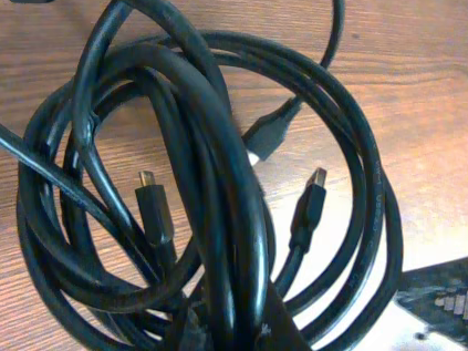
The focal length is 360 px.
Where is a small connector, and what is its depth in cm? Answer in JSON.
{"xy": [264, 136], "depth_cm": 22.7}
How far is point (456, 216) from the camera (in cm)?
37.8
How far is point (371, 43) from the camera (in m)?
0.329
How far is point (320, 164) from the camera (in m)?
0.278
